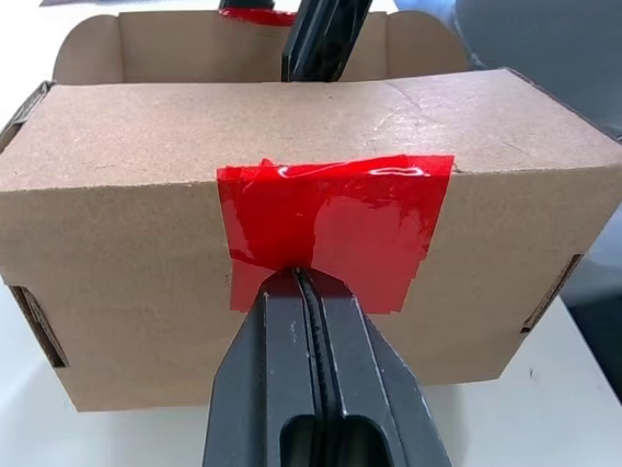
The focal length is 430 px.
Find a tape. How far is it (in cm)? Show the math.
Pixel: (353, 220)
Endpoints: (227, 234), (432, 234)
Size in pixels = 432 − 227 = 205 px
Real size ≈ 4.6 cm
Distance = focal length × real size / size in pixels = 430 × 4.6 / 205 = 9.6 cm
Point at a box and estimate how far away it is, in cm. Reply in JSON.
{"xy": [90, 200], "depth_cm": 8.4}
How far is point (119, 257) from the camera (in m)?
0.094
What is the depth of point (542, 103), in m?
0.116
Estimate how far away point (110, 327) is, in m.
0.106
